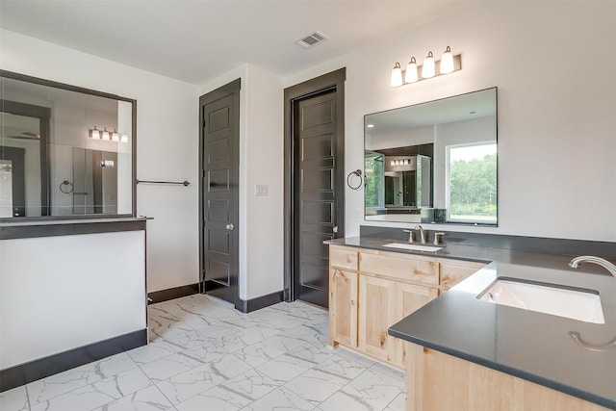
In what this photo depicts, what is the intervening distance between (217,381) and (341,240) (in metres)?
1.36

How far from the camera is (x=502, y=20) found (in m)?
2.13

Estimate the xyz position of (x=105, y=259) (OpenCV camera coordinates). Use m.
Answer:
(-1.56, 0.42, 2.39)

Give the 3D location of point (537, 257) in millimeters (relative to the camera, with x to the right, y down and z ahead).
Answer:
(1366, 309, 1845)

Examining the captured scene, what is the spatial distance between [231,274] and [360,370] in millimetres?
1917

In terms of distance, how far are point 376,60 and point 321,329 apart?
100 inches

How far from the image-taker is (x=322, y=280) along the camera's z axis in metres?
3.45

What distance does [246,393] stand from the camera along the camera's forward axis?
1.95 metres

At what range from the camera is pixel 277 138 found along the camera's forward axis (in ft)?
12.0

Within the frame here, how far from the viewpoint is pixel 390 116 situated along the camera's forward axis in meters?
2.76

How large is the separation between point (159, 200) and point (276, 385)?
2612 mm

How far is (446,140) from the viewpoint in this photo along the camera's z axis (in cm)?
244

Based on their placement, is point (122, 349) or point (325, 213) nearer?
point (122, 349)

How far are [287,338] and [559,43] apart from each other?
2.90 metres

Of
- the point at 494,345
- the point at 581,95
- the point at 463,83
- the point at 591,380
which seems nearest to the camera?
the point at 591,380

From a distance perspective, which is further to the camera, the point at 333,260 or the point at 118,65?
the point at 118,65

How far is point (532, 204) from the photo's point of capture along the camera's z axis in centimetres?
204

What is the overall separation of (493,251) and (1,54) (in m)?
4.23

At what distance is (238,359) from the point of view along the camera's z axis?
2.36 metres

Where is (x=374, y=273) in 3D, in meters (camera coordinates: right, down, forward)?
(0.48, 0.49, 2.23)

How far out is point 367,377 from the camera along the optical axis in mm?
2107

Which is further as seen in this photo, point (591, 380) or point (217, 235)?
point (217, 235)

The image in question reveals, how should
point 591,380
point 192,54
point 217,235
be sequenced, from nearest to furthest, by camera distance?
point 591,380 < point 192,54 < point 217,235
